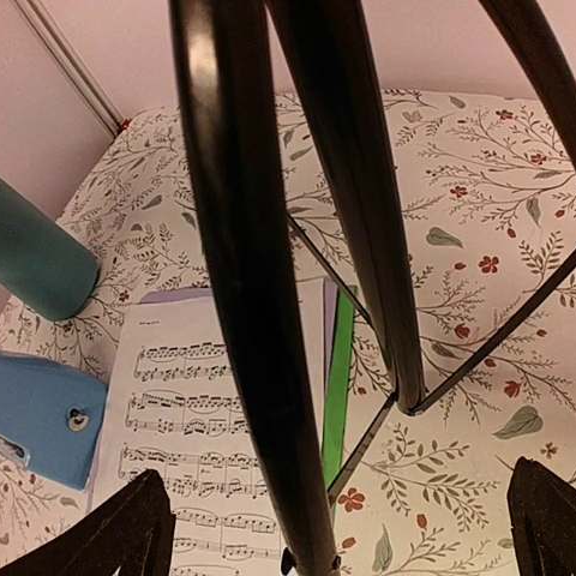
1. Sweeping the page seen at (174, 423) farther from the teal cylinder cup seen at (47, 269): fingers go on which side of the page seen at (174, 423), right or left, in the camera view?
Left
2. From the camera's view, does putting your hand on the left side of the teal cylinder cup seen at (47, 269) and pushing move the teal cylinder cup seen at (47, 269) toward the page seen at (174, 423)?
Yes
